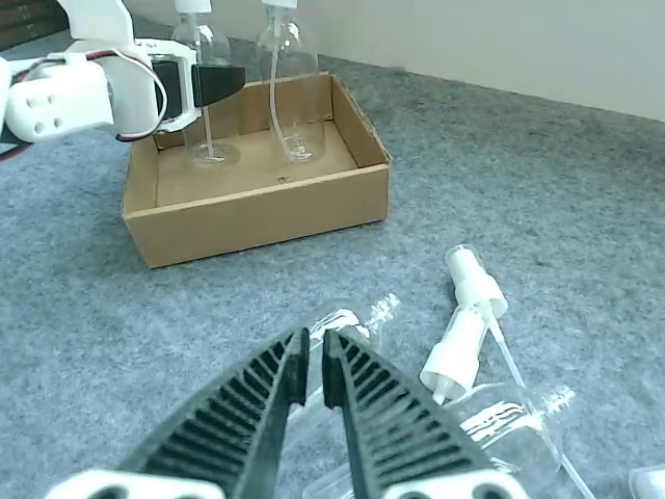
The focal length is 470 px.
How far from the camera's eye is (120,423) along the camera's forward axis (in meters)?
0.213

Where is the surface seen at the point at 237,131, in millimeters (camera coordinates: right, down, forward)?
(-84, -94, 368)

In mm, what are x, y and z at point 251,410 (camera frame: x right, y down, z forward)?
(-19, 33, 97)

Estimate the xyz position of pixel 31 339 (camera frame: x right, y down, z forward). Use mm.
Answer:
(-166, 47, 250)

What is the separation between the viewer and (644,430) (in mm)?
198

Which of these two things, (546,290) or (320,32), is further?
(320,32)

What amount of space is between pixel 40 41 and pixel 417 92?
1.616 feet

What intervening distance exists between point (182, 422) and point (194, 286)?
192mm

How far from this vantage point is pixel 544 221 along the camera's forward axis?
29.9 centimetres

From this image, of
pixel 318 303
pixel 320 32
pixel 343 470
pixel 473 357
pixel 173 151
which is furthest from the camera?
pixel 320 32

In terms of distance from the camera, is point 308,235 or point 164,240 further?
point 308,235

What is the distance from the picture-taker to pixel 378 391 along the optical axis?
102 millimetres

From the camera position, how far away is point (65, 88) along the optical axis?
0.212 m

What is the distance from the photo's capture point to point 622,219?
298 millimetres

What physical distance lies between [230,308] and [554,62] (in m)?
0.336

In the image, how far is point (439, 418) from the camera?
0.093 metres

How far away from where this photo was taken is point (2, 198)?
1.138ft

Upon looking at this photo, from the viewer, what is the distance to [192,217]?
263mm

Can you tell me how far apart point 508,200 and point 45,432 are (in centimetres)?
29.2

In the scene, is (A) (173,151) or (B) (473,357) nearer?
(B) (473,357)

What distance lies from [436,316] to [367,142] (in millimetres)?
132

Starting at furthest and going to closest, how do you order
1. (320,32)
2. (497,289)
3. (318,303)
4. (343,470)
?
1. (320,32)
2. (318,303)
3. (497,289)
4. (343,470)

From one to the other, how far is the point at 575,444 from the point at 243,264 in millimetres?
194
